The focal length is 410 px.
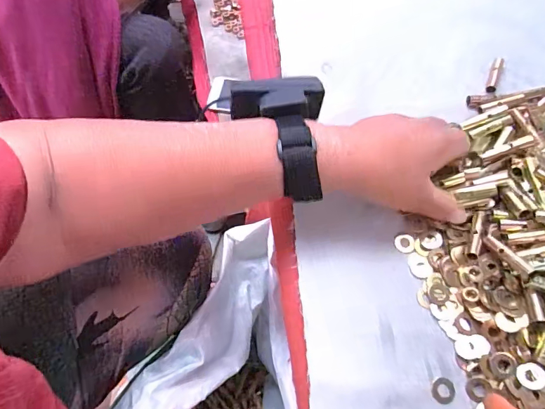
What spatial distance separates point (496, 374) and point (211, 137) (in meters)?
0.255

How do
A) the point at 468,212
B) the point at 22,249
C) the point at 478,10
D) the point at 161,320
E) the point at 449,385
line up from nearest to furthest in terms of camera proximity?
the point at 22,249, the point at 449,385, the point at 468,212, the point at 161,320, the point at 478,10

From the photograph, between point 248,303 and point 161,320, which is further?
point 248,303

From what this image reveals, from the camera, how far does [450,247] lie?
0.322 m

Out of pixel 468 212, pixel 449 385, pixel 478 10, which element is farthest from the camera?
pixel 478 10

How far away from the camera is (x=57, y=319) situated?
34.2 cm

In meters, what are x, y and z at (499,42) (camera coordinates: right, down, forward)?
(0.242, -0.172, 0.439)

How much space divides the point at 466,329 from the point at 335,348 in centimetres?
9.6

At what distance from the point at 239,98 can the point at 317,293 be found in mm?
159

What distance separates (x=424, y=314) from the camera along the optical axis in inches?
12.23

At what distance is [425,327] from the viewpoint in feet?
1.003

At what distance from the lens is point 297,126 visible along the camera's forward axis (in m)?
0.285

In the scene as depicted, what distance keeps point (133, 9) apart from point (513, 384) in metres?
0.757

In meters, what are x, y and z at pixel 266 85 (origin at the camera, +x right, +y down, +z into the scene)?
(-0.004, -0.088, 0.304)

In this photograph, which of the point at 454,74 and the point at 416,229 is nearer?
the point at 416,229

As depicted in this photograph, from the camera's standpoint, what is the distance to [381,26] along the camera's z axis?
44.0 cm

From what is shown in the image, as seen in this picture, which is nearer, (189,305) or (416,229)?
(416,229)

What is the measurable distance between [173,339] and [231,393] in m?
0.206

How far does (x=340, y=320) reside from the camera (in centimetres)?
31.0

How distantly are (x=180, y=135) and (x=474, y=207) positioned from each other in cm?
23.7

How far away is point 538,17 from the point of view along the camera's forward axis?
17.66 inches

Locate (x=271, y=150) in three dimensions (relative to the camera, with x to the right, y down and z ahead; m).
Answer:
(-0.001, -0.036, 0.278)

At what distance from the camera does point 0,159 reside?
23.5 centimetres
